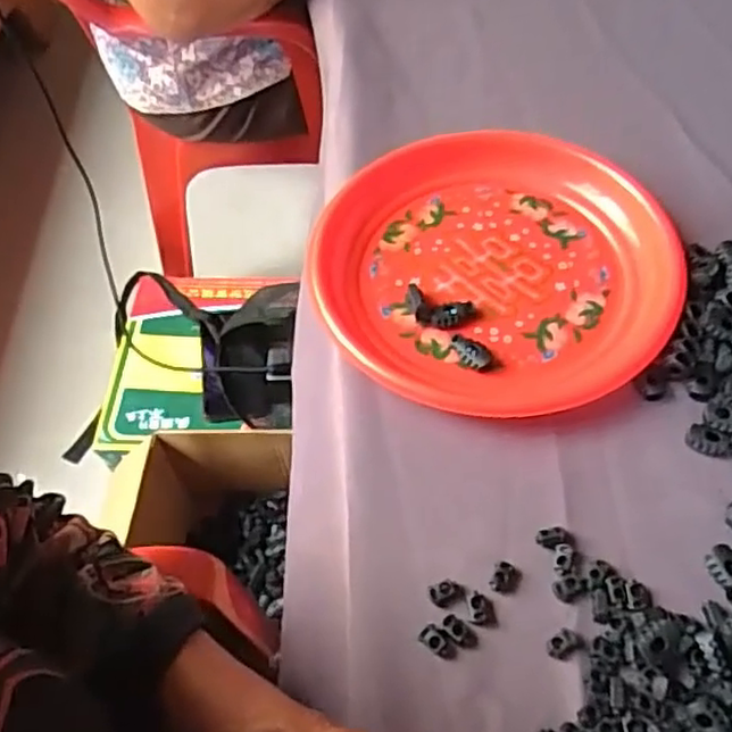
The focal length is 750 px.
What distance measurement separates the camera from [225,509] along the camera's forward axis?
98.5cm

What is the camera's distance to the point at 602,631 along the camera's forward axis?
0.362 metres

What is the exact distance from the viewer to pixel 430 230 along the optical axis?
51.8 centimetres

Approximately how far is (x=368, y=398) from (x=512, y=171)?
0.677ft

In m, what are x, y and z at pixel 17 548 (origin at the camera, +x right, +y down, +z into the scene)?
(-0.155, 0.081, 0.334)

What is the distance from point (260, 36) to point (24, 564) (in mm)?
601

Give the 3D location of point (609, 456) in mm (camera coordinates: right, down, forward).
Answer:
(135, 50, 416)

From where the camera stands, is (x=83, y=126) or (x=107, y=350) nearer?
(x=107, y=350)

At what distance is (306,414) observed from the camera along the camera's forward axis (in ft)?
1.488

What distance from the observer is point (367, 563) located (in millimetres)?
398

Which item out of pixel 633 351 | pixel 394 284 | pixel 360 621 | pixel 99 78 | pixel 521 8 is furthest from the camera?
pixel 99 78

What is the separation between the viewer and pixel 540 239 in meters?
0.504

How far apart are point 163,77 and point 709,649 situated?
0.762 meters

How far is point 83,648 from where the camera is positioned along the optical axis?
0.316 meters

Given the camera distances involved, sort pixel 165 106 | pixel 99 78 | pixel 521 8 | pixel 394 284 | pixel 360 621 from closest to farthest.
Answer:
pixel 360 621
pixel 394 284
pixel 521 8
pixel 165 106
pixel 99 78

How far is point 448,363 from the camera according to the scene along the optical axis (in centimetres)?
45.5

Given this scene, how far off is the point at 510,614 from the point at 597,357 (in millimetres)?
160

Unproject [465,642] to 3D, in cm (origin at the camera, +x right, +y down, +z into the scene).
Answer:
(4.9, 13.5, 36.6)

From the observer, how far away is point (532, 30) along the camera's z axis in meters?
0.686

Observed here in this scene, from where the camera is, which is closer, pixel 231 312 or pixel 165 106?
pixel 165 106

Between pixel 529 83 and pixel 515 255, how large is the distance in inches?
9.89

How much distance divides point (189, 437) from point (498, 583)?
0.564 m

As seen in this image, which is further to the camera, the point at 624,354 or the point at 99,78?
the point at 99,78
